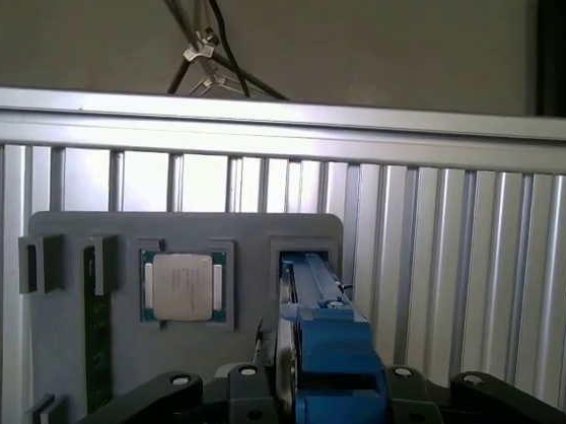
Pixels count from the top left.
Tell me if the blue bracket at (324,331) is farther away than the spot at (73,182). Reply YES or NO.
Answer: NO
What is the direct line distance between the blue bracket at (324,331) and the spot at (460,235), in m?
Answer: 0.193 m
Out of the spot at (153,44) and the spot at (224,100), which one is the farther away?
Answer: the spot at (153,44)
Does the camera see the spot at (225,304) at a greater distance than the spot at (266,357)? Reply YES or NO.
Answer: YES
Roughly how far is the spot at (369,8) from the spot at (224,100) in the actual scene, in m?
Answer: 0.993 m
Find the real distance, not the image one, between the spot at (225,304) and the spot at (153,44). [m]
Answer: 1.017 m
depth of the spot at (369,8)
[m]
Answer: 1.097 m
